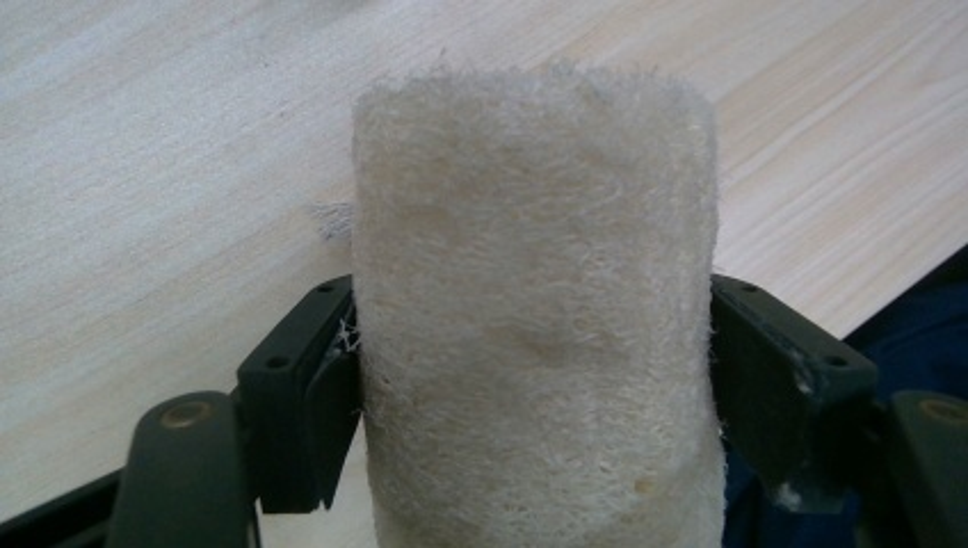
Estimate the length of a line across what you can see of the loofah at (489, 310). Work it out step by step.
Real size: about 5.4 cm
Edge pixels: (358, 314), (708, 305)
Apparent size = sqrt((708 - 358)^2 + (314 - 305)^2) = 350 px
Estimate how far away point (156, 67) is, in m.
0.12
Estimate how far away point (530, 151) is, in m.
0.06
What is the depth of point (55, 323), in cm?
12.1
